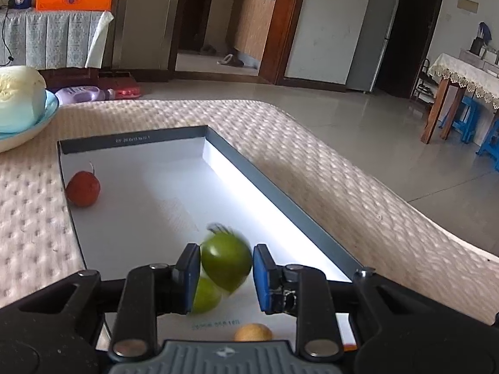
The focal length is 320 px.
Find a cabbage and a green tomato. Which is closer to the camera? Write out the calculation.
Cabbage: at (2, 99), depth ≈ 30.8 cm
Green tomato: at (226, 255), depth ≈ 14.4 cm
Depths: 14.4 < 30.8
Closer: green tomato
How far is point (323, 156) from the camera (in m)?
0.466
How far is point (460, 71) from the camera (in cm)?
186.9
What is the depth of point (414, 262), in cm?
29.3
